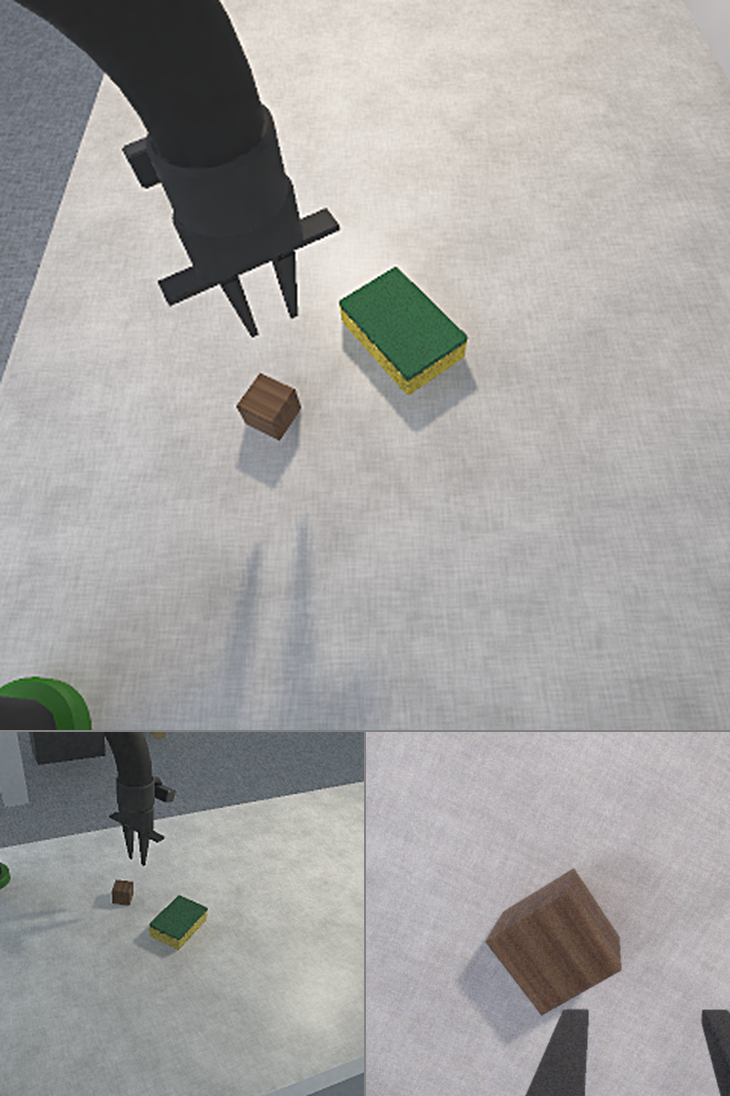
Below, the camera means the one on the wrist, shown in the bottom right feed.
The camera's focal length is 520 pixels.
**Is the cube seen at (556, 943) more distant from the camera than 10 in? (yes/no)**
No

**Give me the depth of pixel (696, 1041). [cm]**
Depth: 24.8 cm.

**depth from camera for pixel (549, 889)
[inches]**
That's 8.5 in.

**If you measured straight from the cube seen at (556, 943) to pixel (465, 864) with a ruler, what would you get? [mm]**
Around 60 mm, point to point.

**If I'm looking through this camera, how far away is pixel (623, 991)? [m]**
Somewhere near 0.243 m.

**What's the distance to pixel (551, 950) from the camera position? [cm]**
Around 19.9 cm.

